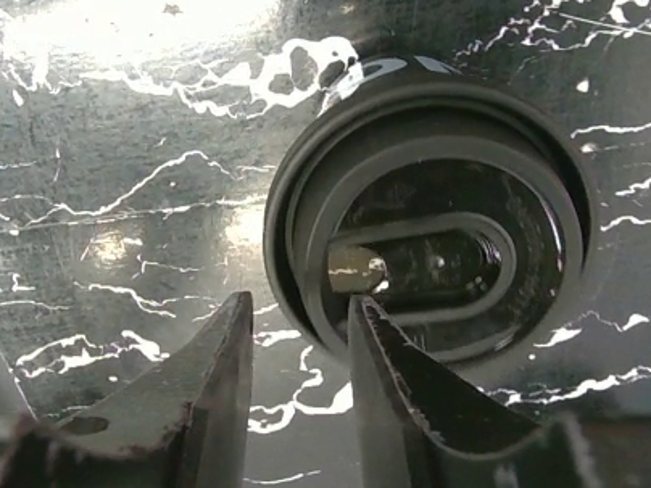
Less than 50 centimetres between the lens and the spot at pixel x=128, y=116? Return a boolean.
true

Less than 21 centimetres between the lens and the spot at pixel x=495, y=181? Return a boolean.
true

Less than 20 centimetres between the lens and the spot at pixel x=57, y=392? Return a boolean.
false

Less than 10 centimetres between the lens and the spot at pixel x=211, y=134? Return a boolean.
false

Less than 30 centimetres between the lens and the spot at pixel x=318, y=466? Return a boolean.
false

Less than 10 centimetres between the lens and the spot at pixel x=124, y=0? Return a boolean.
false

